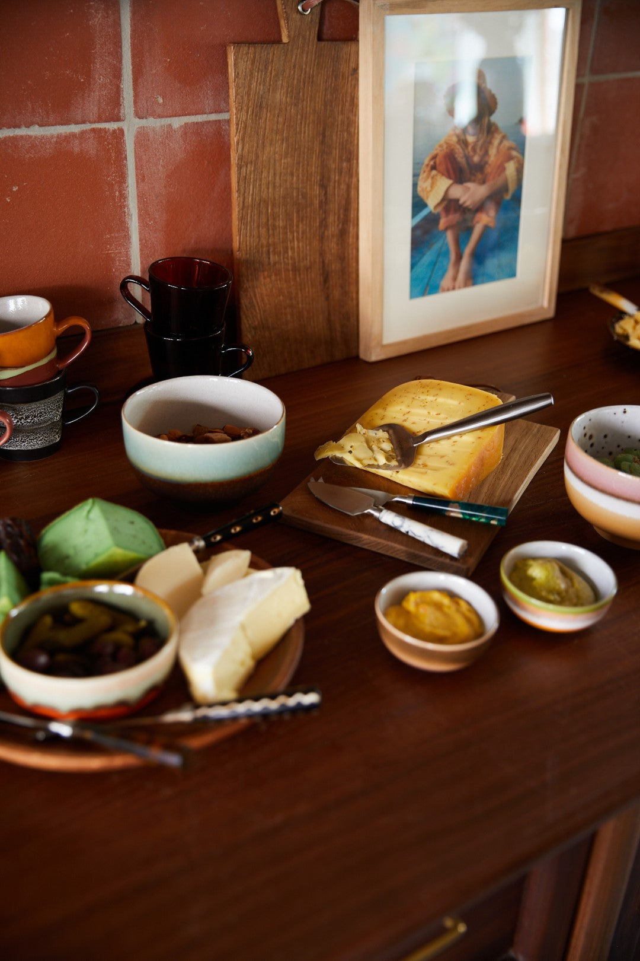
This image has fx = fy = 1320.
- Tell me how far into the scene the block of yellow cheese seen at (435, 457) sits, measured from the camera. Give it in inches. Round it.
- About 47 inches.
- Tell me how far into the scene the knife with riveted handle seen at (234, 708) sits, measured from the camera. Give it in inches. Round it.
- About 36 inches.
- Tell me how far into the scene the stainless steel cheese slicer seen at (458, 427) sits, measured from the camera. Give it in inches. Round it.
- About 47 inches.
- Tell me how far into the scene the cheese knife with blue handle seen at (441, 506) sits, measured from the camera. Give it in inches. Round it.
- About 45 inches.
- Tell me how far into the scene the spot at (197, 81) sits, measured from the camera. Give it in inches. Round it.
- About 51 inches.
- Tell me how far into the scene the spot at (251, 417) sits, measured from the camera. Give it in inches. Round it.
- About 48 inches.
